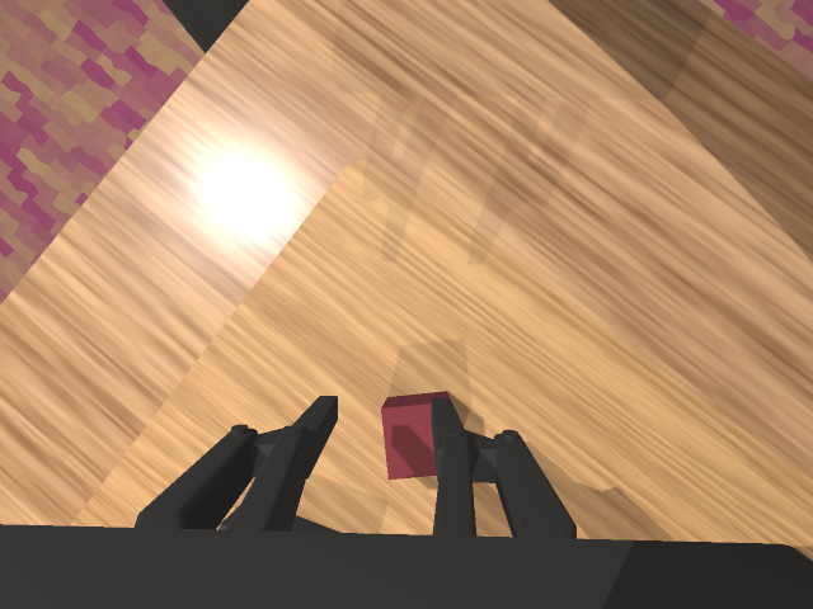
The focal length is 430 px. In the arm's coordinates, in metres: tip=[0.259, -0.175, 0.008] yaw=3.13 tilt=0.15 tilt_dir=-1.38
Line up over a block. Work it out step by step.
Block: pixel (409, 435)
Going straight down, the gripper lands at: (398, 382)
Gap right in the image ≈ 0.008 m
Gap up in the image ≈ -0.020 m
Image right, in the arm's axes = (cos(yaw), sin(yaw)) = (cos(3.13), sin(3.13)) = (-1.000, 0.012)
Image up, in the arm's axes = (-sin(yaw), cos(yaw)) = (-0.012, -1.000)
Move = gap right × image right + gap up × image up = 0.008 × (-1.000, 0.012) + (-0.020) × (-0.012, -1.000) = (-0.008, 0.020) m
Target = tip + move = (0.259, -0.175) + (-0.008, 0.020) = (0.251, -0.155) m
Distance to move = √((-0.008)² + 0.020²) = 0.022 m
Lined up before the move (within 0.02 m)? 0.022 ≥ 0.02, so no
